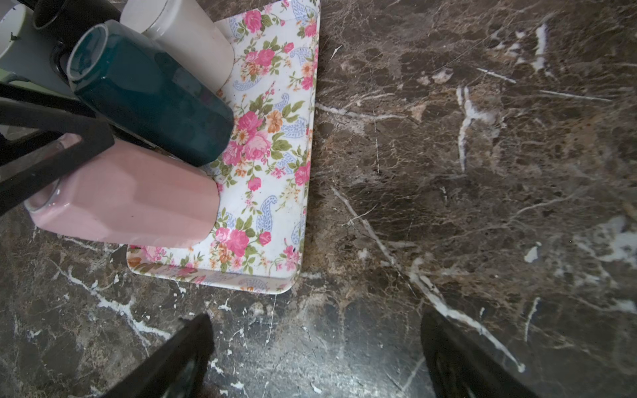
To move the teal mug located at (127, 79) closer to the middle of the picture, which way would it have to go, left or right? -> right
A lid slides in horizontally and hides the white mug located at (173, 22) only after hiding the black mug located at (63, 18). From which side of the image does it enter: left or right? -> left
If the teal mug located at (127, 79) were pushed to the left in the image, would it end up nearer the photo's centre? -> no
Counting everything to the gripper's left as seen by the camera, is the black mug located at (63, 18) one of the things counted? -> yes
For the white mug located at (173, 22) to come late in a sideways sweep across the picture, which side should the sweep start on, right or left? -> right
